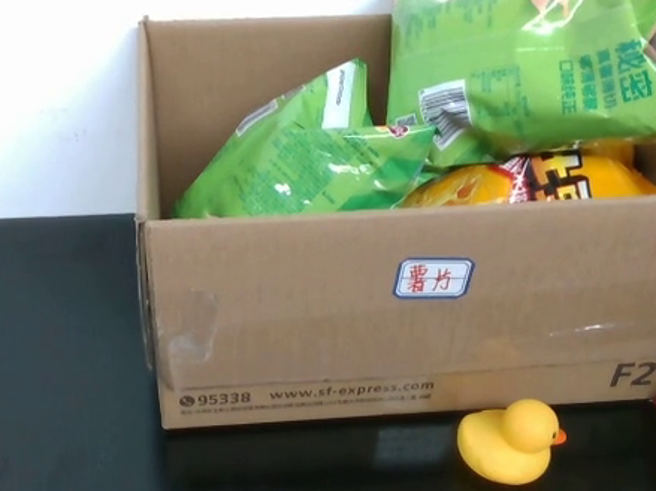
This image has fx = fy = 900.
Prompt: Which half of a non-mirrored copy of this photo contains the rubber duck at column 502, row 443, right or left? Format: JSON
Response: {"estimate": "right"}

Prompt: Which side of the photo is the rubber duck on, left or right? Format: JSON
Response: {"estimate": "right"}

